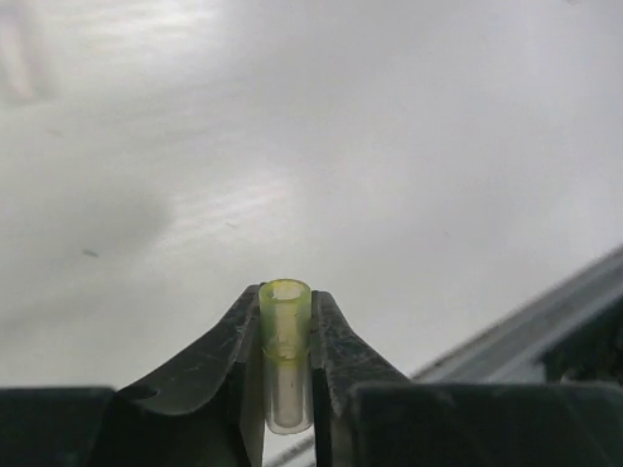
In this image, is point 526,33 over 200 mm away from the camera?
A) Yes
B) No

A

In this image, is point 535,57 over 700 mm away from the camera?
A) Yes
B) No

B

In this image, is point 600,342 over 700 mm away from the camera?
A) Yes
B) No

B

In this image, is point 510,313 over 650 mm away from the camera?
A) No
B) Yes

A

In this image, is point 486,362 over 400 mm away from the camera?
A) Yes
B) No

B

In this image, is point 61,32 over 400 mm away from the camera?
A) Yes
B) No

B

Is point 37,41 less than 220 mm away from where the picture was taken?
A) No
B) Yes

B

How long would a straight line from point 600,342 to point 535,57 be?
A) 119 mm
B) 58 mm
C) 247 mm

C

